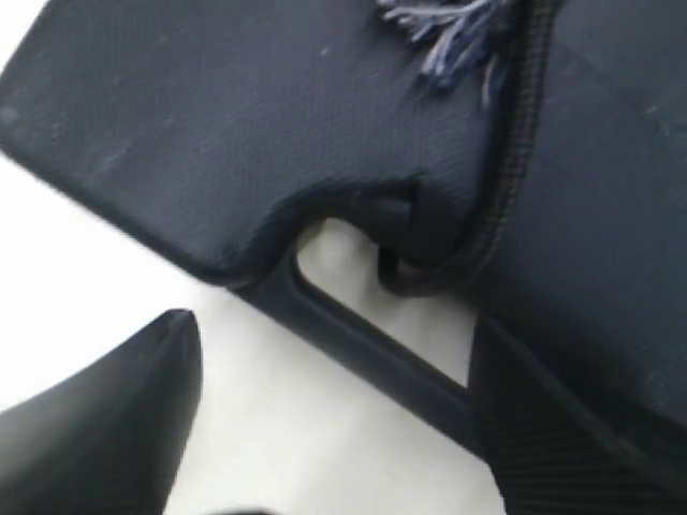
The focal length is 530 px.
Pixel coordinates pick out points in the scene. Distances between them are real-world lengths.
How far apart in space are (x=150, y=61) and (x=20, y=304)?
0.13 meters

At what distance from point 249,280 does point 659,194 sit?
10.5cm

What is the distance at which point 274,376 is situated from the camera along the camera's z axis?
19.9cm

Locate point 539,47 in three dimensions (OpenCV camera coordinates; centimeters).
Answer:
(4.8, -4.5, 12.9)

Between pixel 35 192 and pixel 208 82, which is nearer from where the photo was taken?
pixel 208 82

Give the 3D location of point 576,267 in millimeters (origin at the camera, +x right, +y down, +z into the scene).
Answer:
(59, 9, 134)

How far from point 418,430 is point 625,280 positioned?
0.321 ft

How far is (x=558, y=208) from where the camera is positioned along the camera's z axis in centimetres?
13.3

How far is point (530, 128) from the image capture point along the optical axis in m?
0.13

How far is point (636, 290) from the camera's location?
13.4 centimetres

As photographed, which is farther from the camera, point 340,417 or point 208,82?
point 340,417

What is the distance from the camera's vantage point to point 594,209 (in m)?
0.13

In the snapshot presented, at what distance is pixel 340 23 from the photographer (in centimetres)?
12.9

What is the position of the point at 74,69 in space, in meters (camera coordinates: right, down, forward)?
(-0.061, -0.038, 0.122)

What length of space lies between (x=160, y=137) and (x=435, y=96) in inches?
2.63

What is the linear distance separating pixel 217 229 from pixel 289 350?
8.3 centimetres

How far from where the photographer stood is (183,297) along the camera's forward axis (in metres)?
0.20

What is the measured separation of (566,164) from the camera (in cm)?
13.3

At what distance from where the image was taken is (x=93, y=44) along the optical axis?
12.3cm

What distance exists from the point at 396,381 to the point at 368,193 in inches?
1.97

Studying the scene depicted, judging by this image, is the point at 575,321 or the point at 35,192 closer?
the point at 575,321
